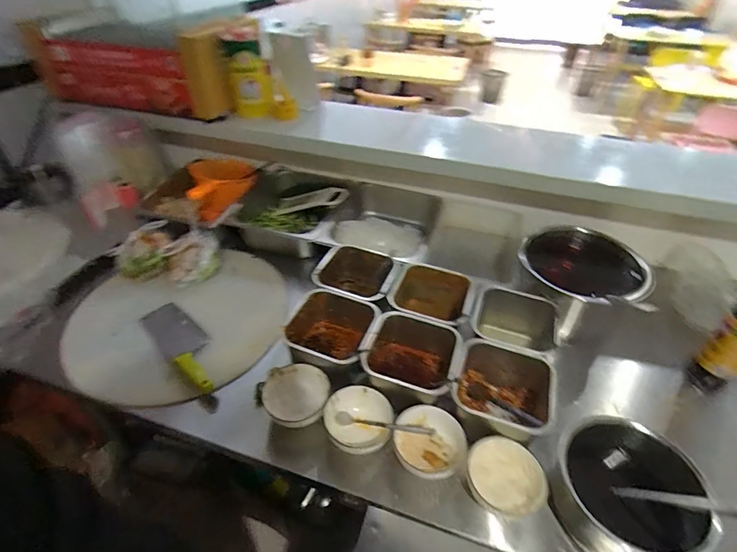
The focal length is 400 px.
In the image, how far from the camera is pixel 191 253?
3.174 feet

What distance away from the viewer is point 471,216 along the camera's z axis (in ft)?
3.844

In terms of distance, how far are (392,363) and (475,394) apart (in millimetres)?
168

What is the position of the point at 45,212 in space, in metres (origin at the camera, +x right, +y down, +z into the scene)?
(-1.006, -0.199, 1.243)

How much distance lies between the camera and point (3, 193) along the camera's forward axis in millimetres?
1256

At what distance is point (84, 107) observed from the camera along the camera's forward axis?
1.189 metres

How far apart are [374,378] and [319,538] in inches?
25.43

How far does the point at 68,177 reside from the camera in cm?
119.5

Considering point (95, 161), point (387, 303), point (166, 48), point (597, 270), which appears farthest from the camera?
point (95, 161)

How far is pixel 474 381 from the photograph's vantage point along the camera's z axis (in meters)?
0.757

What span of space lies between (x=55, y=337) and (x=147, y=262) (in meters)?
0.244

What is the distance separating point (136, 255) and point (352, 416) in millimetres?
679

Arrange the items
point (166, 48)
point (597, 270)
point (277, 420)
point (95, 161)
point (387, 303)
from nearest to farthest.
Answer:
point (277, 420) < point (387, 303) < point (597, 270) < point (166, 48) < point (95, 161)

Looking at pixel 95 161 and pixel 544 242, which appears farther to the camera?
pixel 95 161

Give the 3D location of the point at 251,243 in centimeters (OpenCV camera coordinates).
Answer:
(-31.1, -8.6, 106.3)

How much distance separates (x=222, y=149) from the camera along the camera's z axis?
1284mm

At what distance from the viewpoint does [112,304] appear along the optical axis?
0.941 meters

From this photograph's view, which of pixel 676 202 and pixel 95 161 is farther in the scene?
pixel 95 161

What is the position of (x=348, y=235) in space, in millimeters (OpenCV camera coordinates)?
(-54, -108, 1065)

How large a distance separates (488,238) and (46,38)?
136.1 centimetres

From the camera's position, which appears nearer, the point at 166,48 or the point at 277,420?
the point at 277,420

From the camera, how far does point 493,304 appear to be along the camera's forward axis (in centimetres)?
89.8

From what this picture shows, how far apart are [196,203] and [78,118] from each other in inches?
16.70
